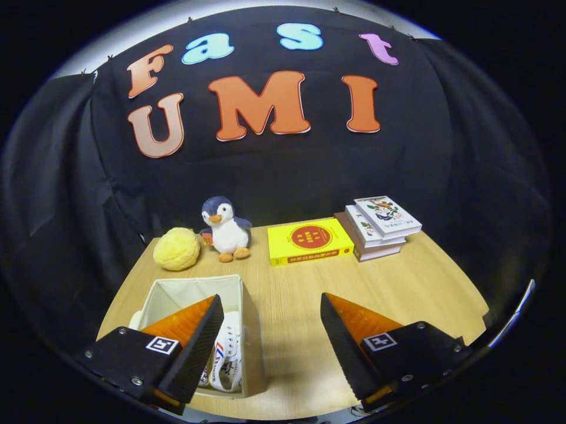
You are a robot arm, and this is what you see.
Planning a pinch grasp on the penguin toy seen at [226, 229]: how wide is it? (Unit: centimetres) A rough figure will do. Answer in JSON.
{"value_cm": 13}
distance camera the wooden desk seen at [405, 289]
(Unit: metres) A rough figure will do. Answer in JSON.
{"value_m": 0.39}
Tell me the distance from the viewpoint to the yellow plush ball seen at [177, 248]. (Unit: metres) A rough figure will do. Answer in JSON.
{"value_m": 0.55}
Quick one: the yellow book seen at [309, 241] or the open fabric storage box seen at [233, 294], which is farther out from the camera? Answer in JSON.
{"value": "yellow book"}
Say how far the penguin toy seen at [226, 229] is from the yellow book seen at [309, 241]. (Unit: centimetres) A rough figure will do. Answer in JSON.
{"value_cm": 26}
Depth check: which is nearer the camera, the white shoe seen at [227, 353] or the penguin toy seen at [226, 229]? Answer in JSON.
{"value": "white shoe"}
